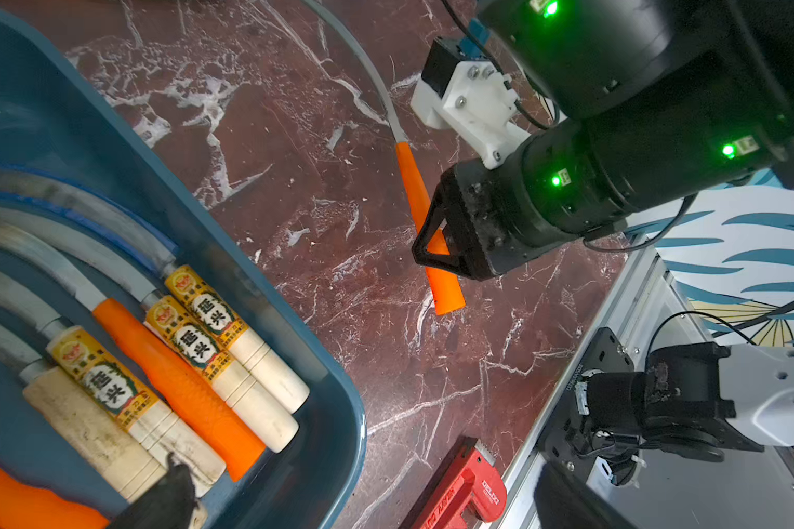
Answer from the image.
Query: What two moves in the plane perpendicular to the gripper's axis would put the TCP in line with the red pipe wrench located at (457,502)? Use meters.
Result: It's 0.081 m right and 0.215 m down.
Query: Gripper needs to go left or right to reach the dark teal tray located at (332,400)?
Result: Left, no doubt.
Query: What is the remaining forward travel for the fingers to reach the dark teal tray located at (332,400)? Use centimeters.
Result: 12.3 cm ahead.
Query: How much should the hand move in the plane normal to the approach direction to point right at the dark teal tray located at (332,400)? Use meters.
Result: The gripper should go 0.023 m left and 0.096 m down.
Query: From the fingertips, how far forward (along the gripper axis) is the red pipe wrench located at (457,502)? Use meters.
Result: That'd be 0.128 m.
